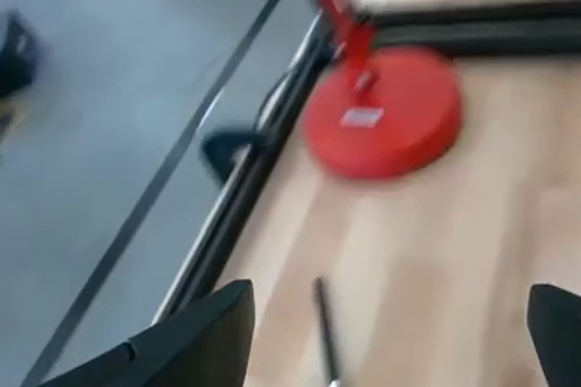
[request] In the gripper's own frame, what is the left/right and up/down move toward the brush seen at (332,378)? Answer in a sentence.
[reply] It's 0.021 m to the left and 0.153 m down.
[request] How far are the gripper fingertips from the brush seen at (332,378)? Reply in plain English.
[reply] Distance from the fingertips to the brush seen at (332,378): 0.228 m.
